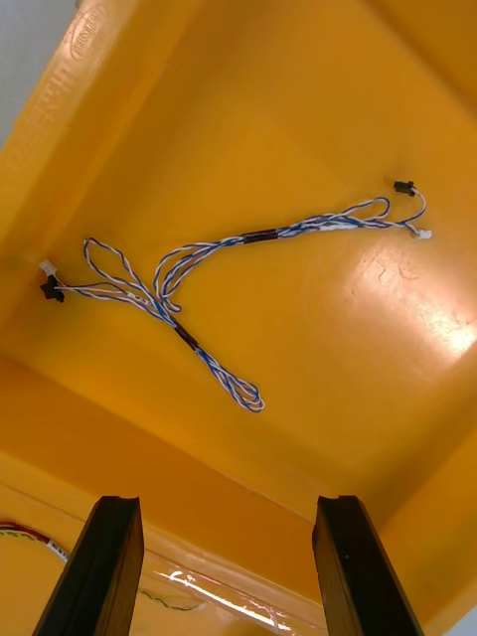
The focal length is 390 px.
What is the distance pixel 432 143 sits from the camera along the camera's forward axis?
21.6 centimetres

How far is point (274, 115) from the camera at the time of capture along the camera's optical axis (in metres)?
0.204

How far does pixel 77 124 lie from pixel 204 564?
0.216m

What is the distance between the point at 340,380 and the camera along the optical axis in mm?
254

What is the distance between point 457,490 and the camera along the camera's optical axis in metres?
0.268

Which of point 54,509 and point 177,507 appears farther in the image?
point 177,507

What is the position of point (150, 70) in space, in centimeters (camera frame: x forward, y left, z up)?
(18.8, 3.9, 12.0)

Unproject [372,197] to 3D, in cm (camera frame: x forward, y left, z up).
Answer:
(22.1, -8.1, 6.8)

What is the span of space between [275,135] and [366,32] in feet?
0.220

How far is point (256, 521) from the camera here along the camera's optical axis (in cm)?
25.1

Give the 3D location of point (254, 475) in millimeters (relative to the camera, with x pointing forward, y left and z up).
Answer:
(270, -17, -109)

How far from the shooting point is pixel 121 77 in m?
0.157

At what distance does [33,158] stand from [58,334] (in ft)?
0.370

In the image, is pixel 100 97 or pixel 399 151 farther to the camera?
pixel 399 151

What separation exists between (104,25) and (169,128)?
0.232 ft

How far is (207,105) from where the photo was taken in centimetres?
20.0

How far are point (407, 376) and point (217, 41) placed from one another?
225 millimetres

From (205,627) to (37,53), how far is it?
0.400 metres

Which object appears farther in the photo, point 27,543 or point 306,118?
point 27,543

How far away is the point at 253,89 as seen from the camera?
200 mm

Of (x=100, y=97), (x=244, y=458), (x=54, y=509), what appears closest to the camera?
(x=100, y=97)

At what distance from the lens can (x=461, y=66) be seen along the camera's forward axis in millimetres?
195

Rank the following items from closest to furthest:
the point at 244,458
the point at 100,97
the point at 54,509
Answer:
the point at 100,97
the point at 54,509
the point at 244,458
